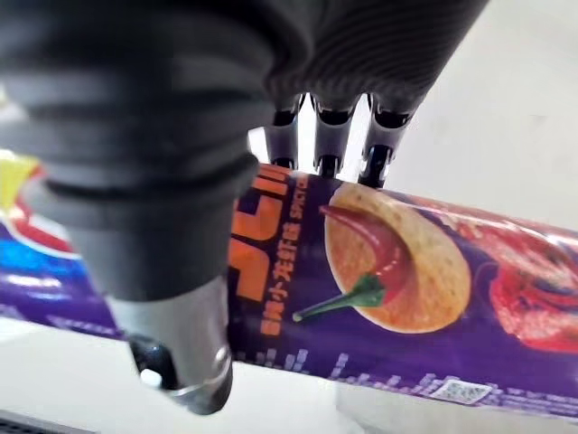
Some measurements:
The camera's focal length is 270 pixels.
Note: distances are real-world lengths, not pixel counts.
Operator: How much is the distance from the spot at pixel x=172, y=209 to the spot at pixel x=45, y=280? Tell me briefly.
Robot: It comes to 69 mm.
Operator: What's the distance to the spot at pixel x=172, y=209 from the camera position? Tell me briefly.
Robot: The spot at pixel x=172, y=209 sits about 50 mm away.
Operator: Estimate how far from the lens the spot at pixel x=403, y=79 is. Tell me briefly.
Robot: Estimated at 72 mm.
